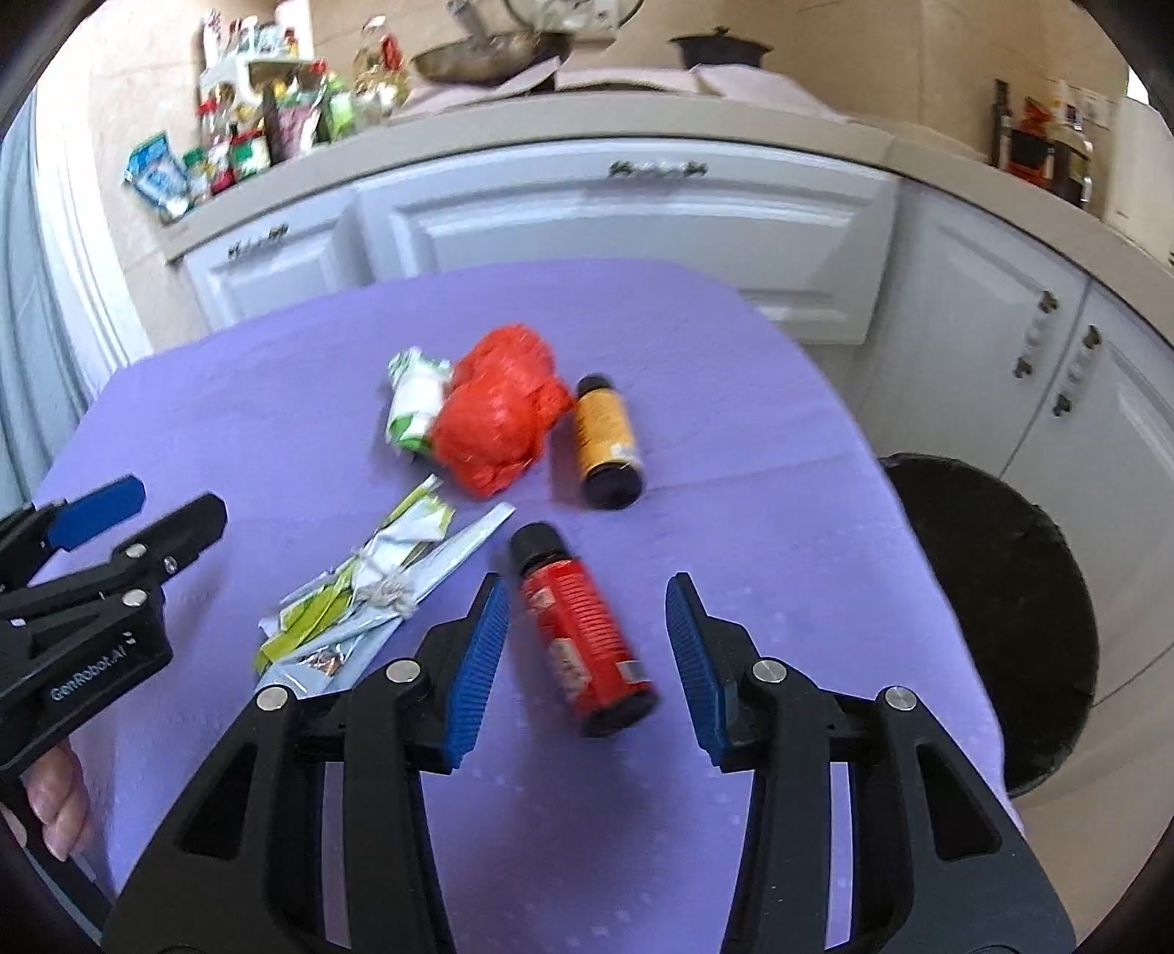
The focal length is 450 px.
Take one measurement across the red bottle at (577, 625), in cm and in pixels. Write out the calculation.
True span ~ 1.9 cm
Edge pixels: (548, 640), (608, 610)
Apparent span = sqrt((608 - 548)**2 + (640 - 610)**2) = 67 px
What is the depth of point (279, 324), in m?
0.346
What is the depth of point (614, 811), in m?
0.097
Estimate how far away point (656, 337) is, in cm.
26.6
